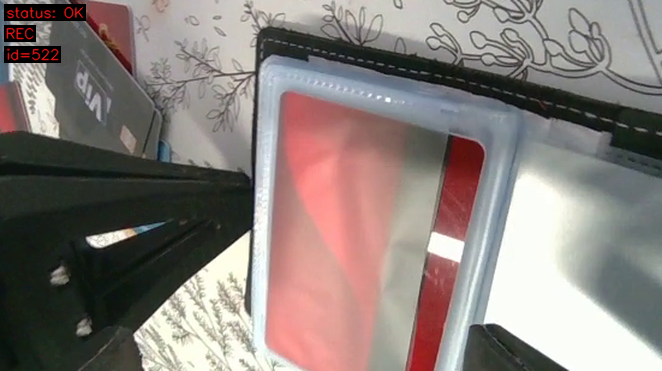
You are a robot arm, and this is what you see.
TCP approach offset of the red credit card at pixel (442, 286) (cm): 3
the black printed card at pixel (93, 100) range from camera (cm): 24
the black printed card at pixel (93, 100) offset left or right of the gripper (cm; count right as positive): -10
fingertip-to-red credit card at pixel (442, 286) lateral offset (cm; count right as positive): +3
